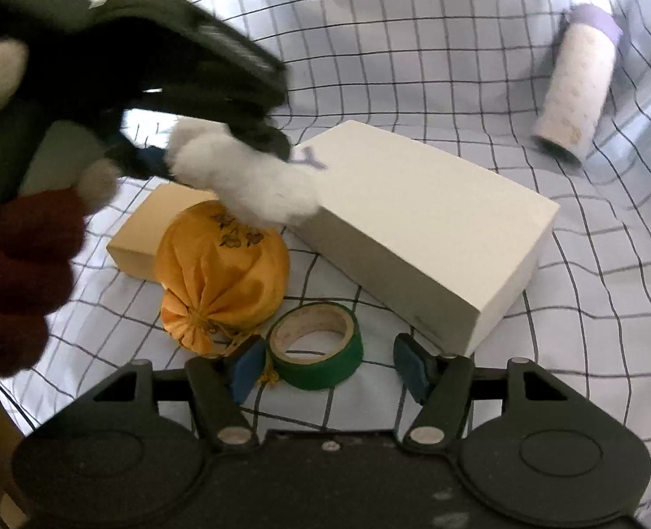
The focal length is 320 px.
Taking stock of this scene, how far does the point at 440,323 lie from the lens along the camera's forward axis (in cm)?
14.2

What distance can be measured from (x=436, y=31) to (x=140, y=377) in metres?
0.393

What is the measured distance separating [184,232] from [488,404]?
17.1 cm

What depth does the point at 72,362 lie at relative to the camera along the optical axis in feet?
0.609

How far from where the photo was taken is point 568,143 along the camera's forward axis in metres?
0.219

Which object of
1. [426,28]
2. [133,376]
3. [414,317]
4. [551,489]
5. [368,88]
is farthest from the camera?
[368,88]

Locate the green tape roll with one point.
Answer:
[318,347]

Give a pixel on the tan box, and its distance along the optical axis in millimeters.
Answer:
(149, 230), 222 millimeters

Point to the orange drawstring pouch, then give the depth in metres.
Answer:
(223, 270), 0.165 metres

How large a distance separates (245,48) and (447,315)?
132mm

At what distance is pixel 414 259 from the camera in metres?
0.139

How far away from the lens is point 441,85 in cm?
31.9

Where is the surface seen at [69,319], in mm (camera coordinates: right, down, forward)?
(-222, 49, 218)

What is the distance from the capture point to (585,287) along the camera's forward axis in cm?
15.7

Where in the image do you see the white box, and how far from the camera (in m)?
(421, 230), 0.149 m

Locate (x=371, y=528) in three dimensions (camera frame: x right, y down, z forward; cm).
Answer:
(0.6, 3.8, 3.5)

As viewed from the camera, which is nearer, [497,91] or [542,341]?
[542,341]

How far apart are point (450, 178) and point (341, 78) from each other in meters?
0.256

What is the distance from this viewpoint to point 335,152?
0.213 metres

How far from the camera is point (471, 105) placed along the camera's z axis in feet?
1.048

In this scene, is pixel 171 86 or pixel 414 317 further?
pixel 414 317

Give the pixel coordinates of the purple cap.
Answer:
(596, 22)
